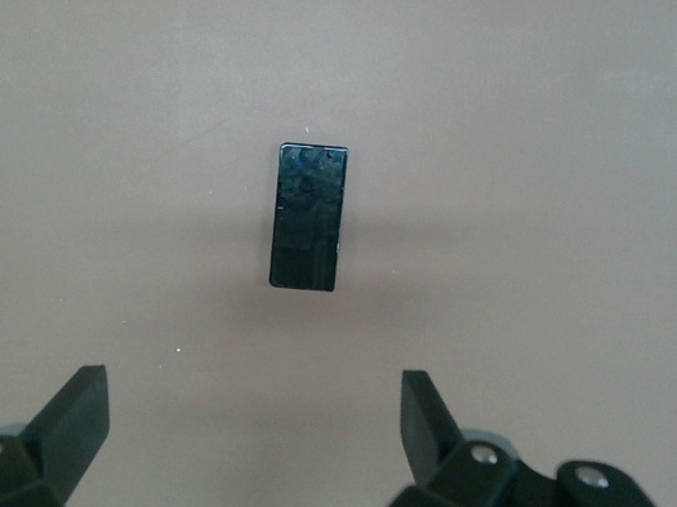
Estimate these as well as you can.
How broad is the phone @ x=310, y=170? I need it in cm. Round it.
7 cm
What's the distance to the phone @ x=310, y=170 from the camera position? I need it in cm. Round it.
53 cm
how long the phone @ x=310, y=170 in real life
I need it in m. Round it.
0.15 m
